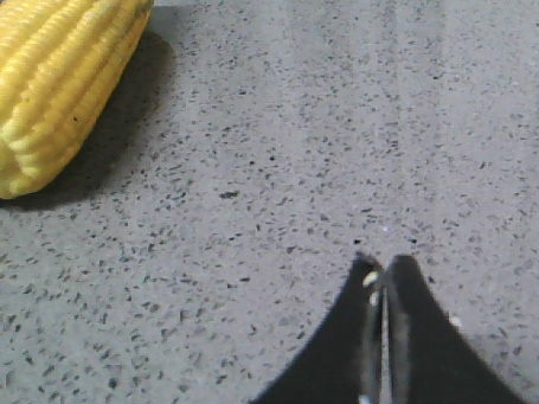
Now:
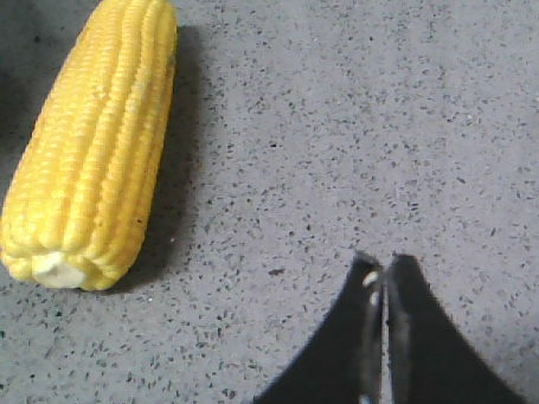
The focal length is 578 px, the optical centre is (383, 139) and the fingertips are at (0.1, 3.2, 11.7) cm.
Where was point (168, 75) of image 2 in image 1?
[138, 17]
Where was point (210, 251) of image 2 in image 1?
[154, 176]
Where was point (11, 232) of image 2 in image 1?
out of view
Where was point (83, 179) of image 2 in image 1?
[18, 55]
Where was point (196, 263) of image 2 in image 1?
[135, 186]
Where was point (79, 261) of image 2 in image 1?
out of view
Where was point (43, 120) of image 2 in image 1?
out of view
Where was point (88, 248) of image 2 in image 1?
[7, 122]
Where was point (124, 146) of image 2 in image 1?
[73, 44]
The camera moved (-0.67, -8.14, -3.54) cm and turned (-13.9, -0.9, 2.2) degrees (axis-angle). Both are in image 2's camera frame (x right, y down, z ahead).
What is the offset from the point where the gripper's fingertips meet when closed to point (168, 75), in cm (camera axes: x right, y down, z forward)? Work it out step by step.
Match in image 1: (138, 17)
Lens distortion: small
With the camera's turn undone = (138, 17) rotated by (13.9, 0.9, -2.2) degrees = (121, -129)
Disparity in y = -129 - 75 = -204 px
Pixels from centre = -129 - 139 = -268 px
Depth = (focal length · move down - pixels from centre · move ahead) / disparity = (578 · (-8.14) - (-268) · (-3.54)) / (-204) = (-4704.92 - 948.72) / (-204) = -5653.64 / (-204) = 27.7 cm
Right of the camera = (x - centre x) · depth / focal length = (168 - 383) · 27.7 / 578 = -10.3 cm
Down from the camera = (y - centre y) · depth / focal length = (75 - 139) · 27.7 / 578 = -3.1 cm
Offset = (right, down, depth) - fingertips = (-10.3, -3.1, 27.7) - (0.1, 3.2, 11.7) = (-10.4, -6.3, 16.0) cm
Would closing now pinch that exact spot? no
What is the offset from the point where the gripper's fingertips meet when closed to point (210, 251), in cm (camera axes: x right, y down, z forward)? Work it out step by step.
Match in image 1: (154, 176)
Lens distortion: small
With the camera's turn undone = (154, 176) rotated by (13.9, 0.9, -2.2) degrees = (161, 44)
Disparity in y = 44 - 251 = -207 px
Pixels from centre = 44 - 139 = -95 px
Depth = (focal length · move down - pixels from centre · move ahead) / disparity = (578 · (-8.14) - (-95) · (-3.54)) / (-207) = (-4704.92 - 336.3) / (-207) = -5041.22 / (-207) = 24.4 cm
Right of the camera = (x - centre x) · depth / focal length = (210 - 383) · 24.4 / 578 = -7.3 cm
Down from the camera = (y - centre y) · depth / focal length = (251 - 139) · 24.4 / 578 = 4.7 cm
Offset = (right, down, depth) - fingertips = (-7.3, 4.7, 24.4) - (0.1, 3.2, 11.7) = (-7.4, 1.5, 12.7) cm
Would closing now pinch that exact spot? no
